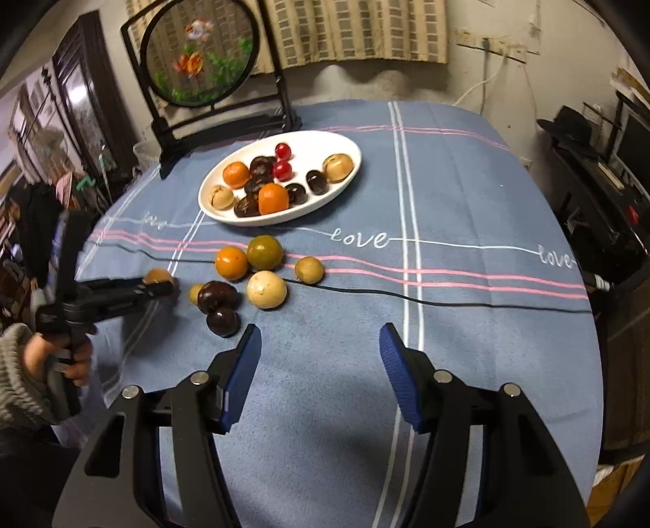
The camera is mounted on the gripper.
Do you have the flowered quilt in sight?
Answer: No
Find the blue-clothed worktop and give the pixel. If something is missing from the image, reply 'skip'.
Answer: (466, 211)
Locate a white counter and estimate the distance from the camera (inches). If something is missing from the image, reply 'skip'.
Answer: skip
